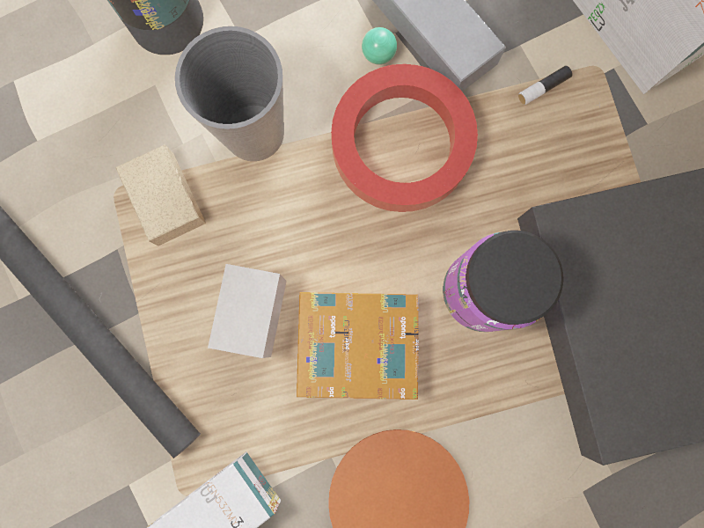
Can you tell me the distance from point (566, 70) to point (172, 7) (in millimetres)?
301

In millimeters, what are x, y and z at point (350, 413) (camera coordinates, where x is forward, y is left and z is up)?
(462, 1, -111)

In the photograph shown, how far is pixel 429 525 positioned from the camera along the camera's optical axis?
448 millimetres

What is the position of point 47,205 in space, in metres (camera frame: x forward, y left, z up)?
(0.484, 0.236, 0.046)

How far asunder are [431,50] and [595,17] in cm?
13.8

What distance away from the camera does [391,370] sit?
0.439 m

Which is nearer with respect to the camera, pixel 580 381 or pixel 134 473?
pixel 580 381

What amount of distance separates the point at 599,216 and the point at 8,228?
0.429 metres

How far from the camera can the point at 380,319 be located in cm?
44.4

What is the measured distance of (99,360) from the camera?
44.2 cm

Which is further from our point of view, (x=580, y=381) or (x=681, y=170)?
(x=681, y=170)

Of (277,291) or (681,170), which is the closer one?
(277,291)

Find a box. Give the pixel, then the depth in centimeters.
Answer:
[357, 346], 44.1 centimeters

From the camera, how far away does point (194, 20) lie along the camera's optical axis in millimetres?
484

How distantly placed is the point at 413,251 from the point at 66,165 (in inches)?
11.00

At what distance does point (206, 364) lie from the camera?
1.532ft

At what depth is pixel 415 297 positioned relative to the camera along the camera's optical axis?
1.463ft

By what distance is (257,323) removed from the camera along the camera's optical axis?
42.6cm
